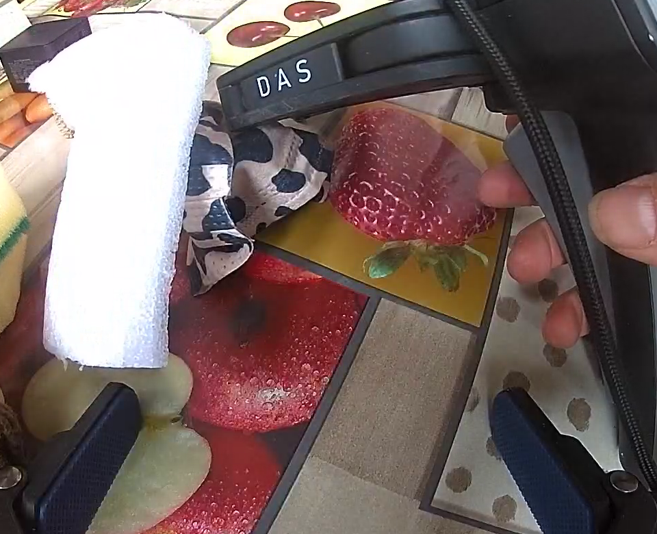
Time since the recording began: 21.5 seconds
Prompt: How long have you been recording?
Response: 21.5 seconds

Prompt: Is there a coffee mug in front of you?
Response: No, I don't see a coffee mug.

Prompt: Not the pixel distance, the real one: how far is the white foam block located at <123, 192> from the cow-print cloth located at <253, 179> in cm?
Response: 4.6

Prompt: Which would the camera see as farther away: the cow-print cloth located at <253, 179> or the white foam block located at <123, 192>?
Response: cow-print cloth

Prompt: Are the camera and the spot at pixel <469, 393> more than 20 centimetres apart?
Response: no

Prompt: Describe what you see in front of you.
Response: I'm looking at a surface with a colourful fruit-print covering that shows a strawberry and other red fruit. On it are a white foam piece, a bunched black-spotted cloth, a small dark box and part of a yellow item at the left edge. A hand holds a black device marked 'DAS', and two dark blue-tipped gripper fingers show at the bottom.

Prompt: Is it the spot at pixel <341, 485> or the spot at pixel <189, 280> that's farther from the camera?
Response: spot at pixel <189, 280>

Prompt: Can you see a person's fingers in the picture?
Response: Yes, some fingers are visible on the right, around the dark handle.

